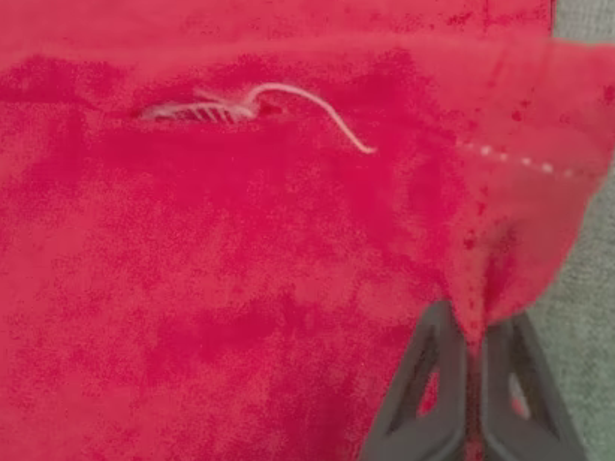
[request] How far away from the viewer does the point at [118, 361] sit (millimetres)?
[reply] Around 124 millimetres.
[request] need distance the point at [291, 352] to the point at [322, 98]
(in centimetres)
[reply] Best guess: 4.3 centimetres.
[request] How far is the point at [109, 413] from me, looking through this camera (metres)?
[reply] It's roughly 0.120 metres from the lens.
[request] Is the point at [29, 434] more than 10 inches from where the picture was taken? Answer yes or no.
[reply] no
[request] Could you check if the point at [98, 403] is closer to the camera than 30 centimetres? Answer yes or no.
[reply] yes
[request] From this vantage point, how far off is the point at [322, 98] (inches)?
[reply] Close to 5.1 inches.
